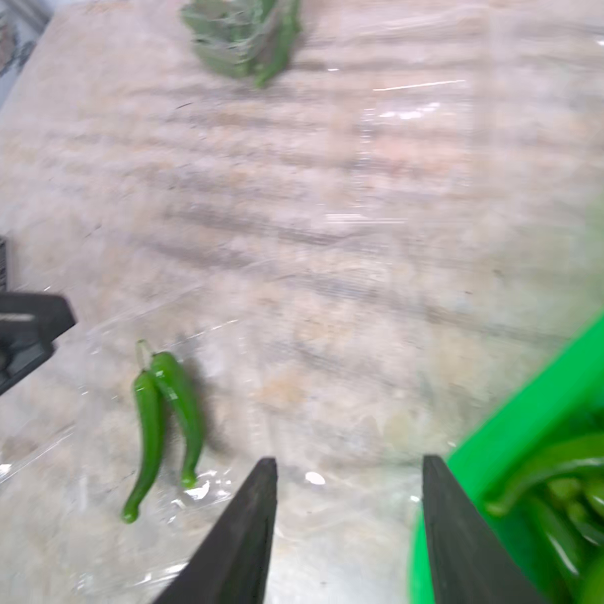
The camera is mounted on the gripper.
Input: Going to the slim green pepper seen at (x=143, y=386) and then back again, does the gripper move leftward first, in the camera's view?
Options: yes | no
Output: yes
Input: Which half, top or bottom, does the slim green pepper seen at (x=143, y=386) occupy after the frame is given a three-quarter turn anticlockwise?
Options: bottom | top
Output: top
